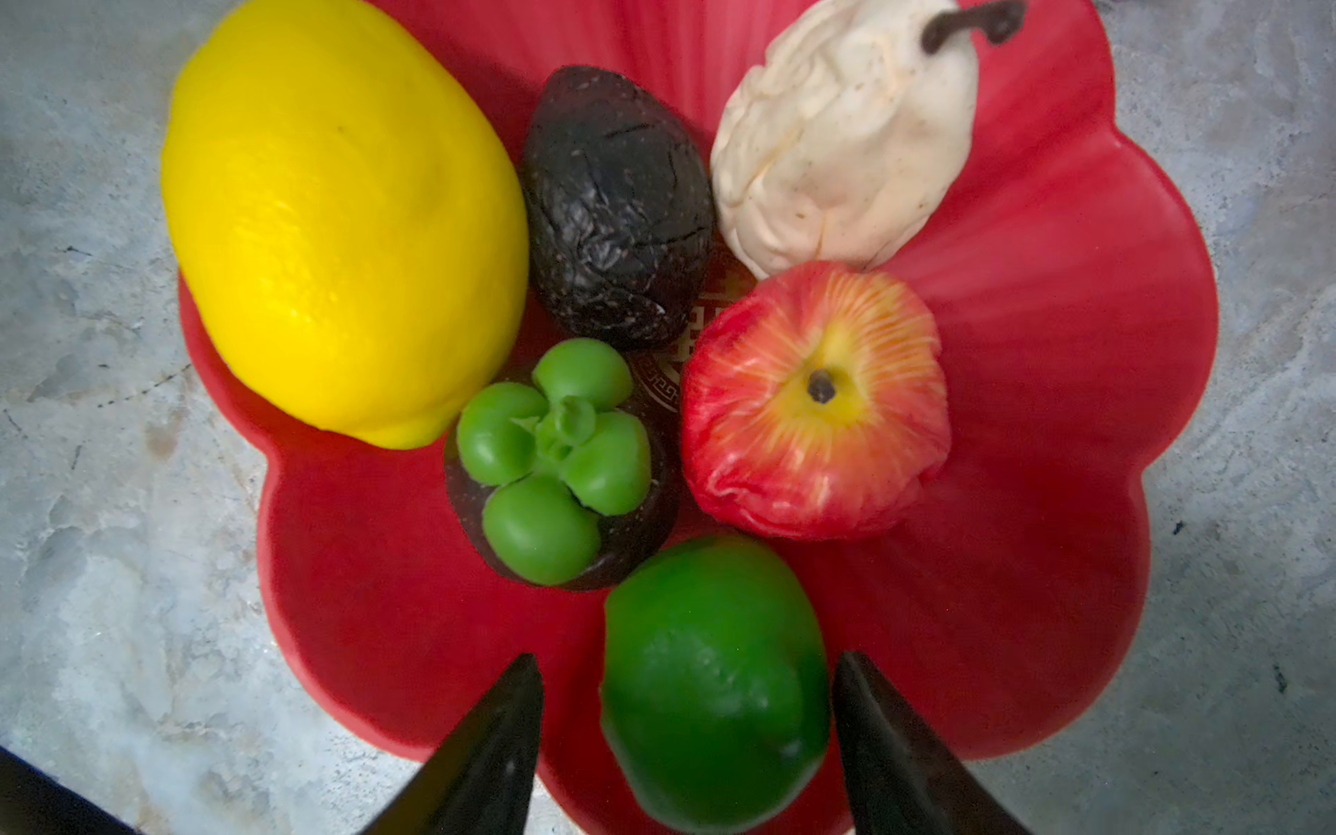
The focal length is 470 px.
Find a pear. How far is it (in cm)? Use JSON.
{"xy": [838, 138], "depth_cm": 9.7}
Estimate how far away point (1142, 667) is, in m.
0.166
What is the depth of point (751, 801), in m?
0.082
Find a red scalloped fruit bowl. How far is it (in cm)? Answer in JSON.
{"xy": [1047, 361], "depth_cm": 14.4}
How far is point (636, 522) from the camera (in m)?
0.112
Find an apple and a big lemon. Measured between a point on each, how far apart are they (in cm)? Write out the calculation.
Apple: at (813, 404), depth ≈ 9.9 cm
Big lemon: at (340, 218), depth ≈ 8.7 cm
Difference across the image ≈ 9.7 cm
Depth difference = 9.9 - 8.7 = 1.2 cm
Distance = √(difference across the image² + depth difference²) = √(9.7² + 1.2²) = 9.8 cm
